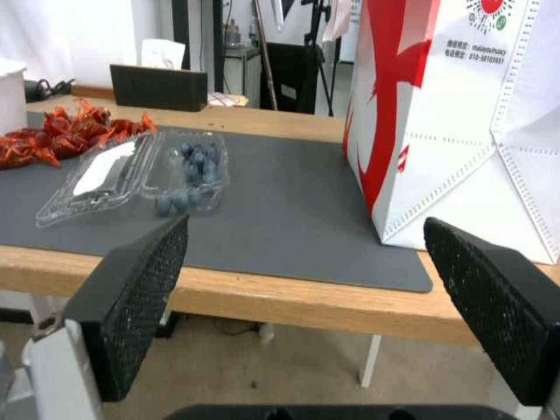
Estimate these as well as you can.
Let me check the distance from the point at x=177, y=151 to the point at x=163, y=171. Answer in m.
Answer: 0.074 metres.
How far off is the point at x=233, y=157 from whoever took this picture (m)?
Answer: 0.505 metres.
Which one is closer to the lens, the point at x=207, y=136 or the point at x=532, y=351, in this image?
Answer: The point at x=532, y=351.
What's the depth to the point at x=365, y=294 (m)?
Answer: 0.257 metres.
